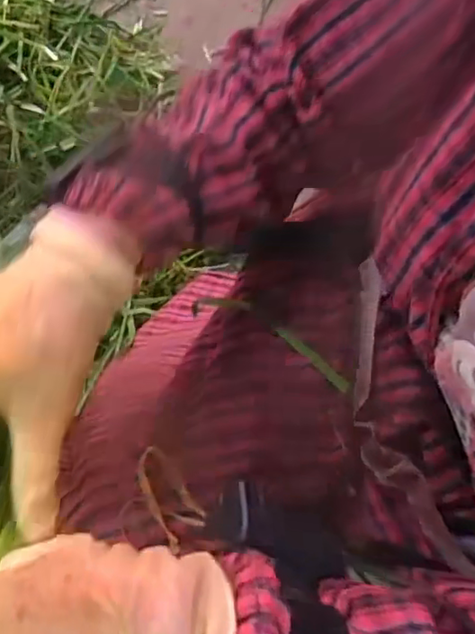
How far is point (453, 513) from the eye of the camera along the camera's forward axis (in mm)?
403

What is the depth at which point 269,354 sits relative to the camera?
1.343ft

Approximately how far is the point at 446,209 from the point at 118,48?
79.5 cm

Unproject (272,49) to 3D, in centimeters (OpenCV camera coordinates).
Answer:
(1.9, -16.4, 33.0)

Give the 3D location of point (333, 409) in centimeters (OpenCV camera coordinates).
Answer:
(5.7, 5.8, 41.6)

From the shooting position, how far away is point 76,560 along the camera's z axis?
0.739ft

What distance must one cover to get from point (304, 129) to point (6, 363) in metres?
0.22

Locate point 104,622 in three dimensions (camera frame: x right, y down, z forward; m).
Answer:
(-0.051, 0.108, 0.212)

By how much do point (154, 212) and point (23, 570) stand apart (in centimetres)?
16.9

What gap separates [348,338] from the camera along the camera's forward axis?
417mm

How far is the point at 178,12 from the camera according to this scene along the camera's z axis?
0.98m

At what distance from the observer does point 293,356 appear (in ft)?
1.35

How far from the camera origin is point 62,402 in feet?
0.85

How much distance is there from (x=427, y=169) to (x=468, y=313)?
0.07m

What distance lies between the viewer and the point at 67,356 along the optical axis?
259 millimetres

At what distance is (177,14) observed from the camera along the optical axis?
0.98 meters

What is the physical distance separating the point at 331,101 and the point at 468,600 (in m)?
0.27
